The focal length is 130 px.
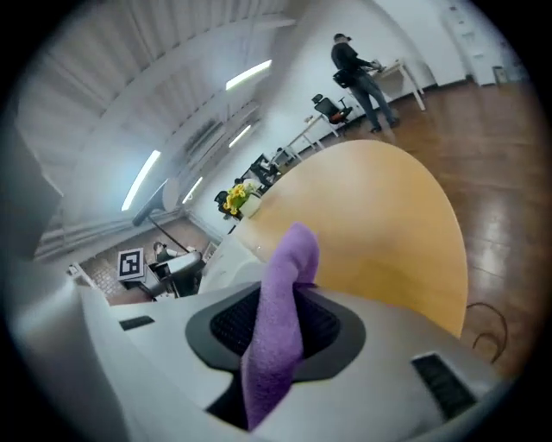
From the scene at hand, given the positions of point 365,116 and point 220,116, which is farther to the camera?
point 220,116

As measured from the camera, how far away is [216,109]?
9.164 feet

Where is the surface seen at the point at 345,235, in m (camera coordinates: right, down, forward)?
(0.091, 0.022, 0.161)

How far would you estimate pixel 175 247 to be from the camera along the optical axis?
3.44 m

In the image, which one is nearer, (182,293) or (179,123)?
(182,293)

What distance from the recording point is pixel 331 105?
2397 mm

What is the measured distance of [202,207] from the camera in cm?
495.9

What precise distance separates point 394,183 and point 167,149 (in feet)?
13.19

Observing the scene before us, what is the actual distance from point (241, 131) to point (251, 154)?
3.466 ft

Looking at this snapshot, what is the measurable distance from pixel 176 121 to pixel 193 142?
3.902ft

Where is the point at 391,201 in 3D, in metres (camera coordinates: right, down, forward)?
(0.141, -0.021, 0.131)

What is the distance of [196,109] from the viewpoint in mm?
2222

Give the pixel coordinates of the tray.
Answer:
[226, 260]

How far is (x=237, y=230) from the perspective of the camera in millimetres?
783

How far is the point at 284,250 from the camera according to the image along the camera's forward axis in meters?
0.10

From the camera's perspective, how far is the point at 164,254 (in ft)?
6.60

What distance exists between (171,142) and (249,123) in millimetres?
3254

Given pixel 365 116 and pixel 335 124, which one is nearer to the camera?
pixel 365 116

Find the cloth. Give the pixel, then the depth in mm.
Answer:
[280, 320], 75 mm
